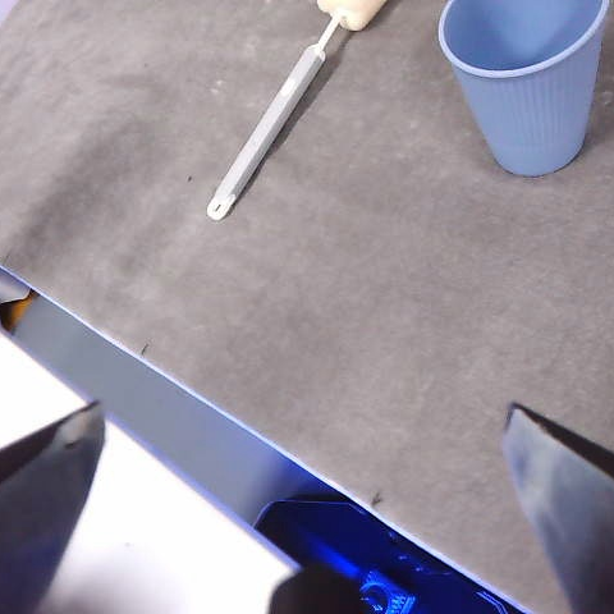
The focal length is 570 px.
<question>what correction lines the end effector up with the cup at x=525, y=79? horizontal and vertical</question>
<answer>Right 0.11 m, up 0.07 m</answer>
<question>what correction lines the end effector up with the brush at x=279, y=115? horizontal and vertical</question>
<answer>Left 0.02 m, up 0.05 m</answer>
<question>From the fingertips, how far forward (along the gripper axis) is the brush at x=279, y=115?</question>
<answer>0.38 m</answer>
<question>how far away is the cup at x=525, y=79 from the camera in this shot</question>
<answer>0.28 m</answer>
